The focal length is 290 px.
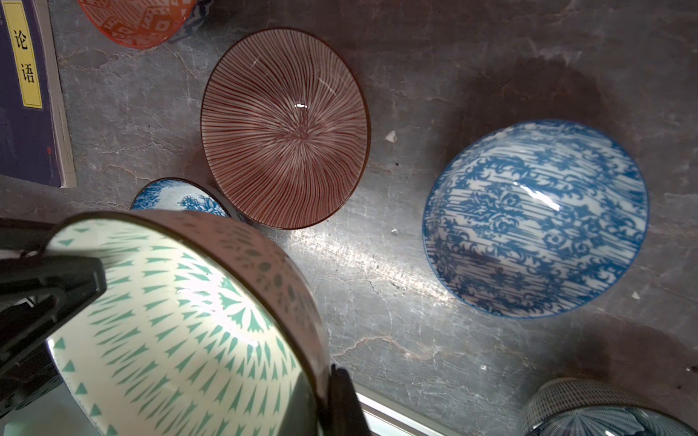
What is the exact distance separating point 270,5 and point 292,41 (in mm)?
90

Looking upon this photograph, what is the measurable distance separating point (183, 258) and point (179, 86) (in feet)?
0.678

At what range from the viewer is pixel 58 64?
0.269 meters

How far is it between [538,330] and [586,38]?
0.208 m

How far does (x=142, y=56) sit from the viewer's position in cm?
25.3

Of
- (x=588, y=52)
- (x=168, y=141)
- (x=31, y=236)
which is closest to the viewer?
(x=31, y=236)

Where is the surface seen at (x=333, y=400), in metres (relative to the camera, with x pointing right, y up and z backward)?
(-0.005, -0.047, -0.078)

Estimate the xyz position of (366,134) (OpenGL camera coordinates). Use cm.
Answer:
(0.9, 4.4, -16.8)

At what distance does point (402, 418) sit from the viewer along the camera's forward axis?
31.0cm

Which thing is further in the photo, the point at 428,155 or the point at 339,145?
the point at 428,155

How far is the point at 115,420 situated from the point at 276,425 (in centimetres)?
6.9

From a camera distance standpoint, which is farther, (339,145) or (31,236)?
(339,145)

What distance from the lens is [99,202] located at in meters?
0.306

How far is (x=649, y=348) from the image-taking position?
253 millimetres

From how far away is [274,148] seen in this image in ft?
0.742

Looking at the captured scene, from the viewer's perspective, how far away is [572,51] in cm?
21.0

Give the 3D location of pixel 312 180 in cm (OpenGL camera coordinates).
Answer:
(-3.0, 2.7, -22.2)

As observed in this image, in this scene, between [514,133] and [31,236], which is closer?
[31,236]

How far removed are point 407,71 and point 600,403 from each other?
0.253 m

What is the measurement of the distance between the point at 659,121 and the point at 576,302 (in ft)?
0.414

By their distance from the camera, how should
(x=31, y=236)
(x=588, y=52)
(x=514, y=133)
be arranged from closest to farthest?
(x=31, y=236), (x=514, y=133), (x=588, y=52)

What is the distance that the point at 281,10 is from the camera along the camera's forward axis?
228mm

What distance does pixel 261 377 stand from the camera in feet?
0.435
